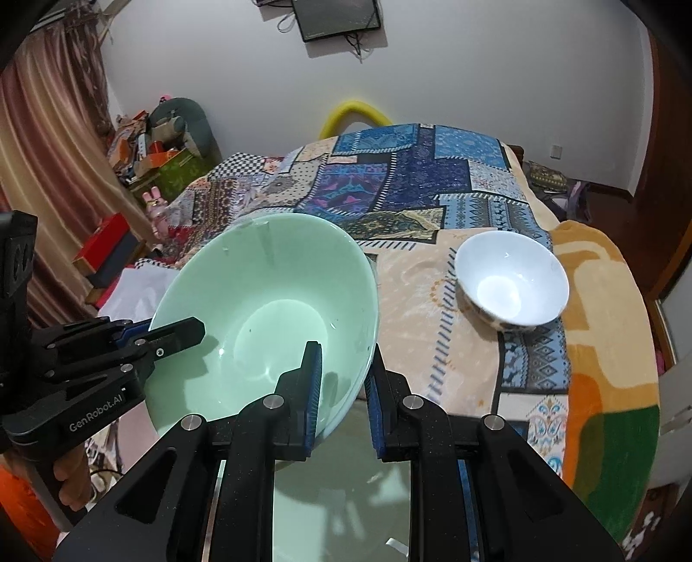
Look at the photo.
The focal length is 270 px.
A straight line from the bed at (433, 190) to the white bowl at (513, 281) would be 28.6cm long.
Taking depth into account, point (283, 78) and point (289, 343) are 154.9cm apart.
Going straight from point (340, 411) to point (322, 95) covers 155.6cm.
From the viewpoint of this photo, point (425, 283) is 31.5cm away.
The white bowl at (513, 281) appears at a camera distance of 29.1cm.
